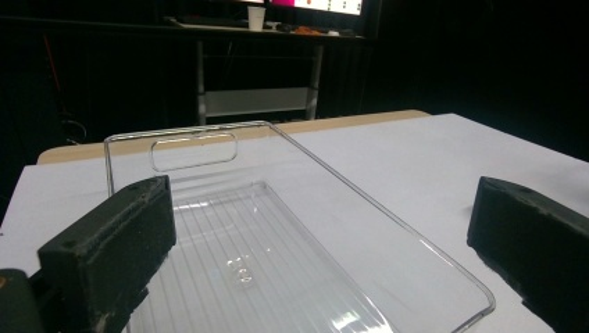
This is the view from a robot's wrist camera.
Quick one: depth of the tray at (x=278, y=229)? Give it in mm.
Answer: approximately 298 millimeters
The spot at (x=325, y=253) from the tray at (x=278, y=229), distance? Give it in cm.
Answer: approximately 5.2 centimeters
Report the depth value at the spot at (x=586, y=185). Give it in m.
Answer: approximately 0.459 meters
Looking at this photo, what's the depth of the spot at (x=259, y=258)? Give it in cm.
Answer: approximately 26.1 centimeters
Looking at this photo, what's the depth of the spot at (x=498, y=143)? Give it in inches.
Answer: approximately 23.1 inches
